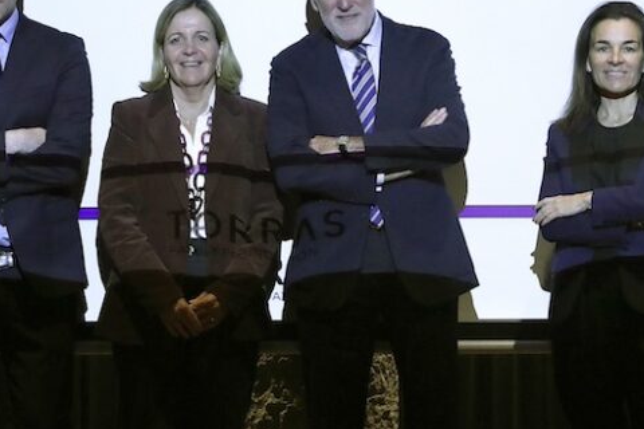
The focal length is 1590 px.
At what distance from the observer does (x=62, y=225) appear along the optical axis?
357 cm

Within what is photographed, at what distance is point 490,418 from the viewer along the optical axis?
559 cm

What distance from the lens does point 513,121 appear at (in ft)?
16.2

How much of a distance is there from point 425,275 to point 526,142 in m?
1.57

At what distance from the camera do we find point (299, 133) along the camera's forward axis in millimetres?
3554

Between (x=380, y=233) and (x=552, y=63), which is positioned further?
(x=552, y=63)

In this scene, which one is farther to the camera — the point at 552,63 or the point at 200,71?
the point at 552,63

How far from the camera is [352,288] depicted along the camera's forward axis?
3491 mm

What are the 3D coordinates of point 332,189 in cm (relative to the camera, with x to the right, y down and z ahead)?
(2, -5, 350)

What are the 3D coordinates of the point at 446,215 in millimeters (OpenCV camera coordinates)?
(278, 1, 3563)

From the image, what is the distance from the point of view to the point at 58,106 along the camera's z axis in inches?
142

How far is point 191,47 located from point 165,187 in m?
0.33

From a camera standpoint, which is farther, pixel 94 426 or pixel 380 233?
pixel 94 426

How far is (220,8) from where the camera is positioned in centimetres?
493

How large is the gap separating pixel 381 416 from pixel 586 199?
113 cm

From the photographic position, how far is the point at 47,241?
3524 millimetres

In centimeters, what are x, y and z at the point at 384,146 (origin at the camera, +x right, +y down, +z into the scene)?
(14, -15, 349)

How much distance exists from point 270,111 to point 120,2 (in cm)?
150

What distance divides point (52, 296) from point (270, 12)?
168cm

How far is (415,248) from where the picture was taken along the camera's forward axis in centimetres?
349

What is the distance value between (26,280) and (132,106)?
1.55 ft
